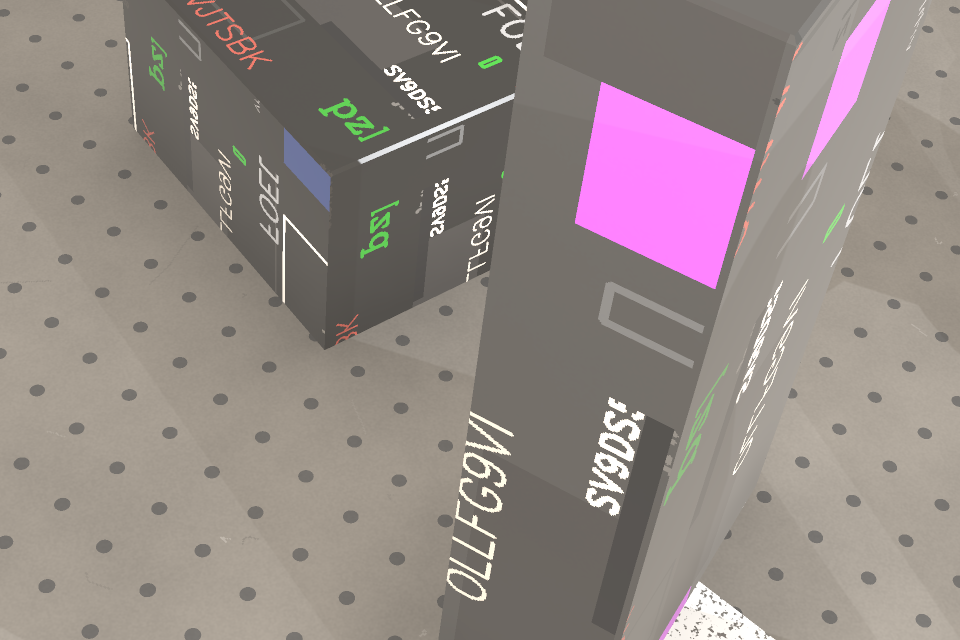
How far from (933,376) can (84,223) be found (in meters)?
0.224

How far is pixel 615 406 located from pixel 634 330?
0.059ft

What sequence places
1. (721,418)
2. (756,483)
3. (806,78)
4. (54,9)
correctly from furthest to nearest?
(54,9) → (756,483) → (721,418) → (806,78)

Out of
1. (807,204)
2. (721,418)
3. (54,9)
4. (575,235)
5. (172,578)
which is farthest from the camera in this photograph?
(54,9)

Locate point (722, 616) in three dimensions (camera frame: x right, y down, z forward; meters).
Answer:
(0.054, 0.066, 0.374)

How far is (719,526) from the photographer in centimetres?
36.6

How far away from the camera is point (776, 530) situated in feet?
1.286

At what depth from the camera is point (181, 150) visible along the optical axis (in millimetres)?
440

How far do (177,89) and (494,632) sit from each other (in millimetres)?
175

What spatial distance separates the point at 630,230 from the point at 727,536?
6.72 inches

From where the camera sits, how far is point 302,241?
399 mm

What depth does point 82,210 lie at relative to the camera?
441 millimetres

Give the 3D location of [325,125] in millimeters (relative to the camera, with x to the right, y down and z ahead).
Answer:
(-35, -44, 381)

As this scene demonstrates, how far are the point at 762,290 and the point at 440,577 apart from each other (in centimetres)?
13.7

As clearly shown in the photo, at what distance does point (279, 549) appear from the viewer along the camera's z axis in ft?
1.233

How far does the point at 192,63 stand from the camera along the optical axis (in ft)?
1.343

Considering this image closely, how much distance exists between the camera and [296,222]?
39.7cm

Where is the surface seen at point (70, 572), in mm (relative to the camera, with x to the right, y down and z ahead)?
(-90, 56, 367)

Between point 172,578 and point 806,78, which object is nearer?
point 806,78

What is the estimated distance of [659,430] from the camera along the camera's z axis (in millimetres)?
260

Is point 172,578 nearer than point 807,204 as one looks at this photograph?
No

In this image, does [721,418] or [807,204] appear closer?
[807,204]

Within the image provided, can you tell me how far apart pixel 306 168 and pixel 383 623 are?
10.4 cm
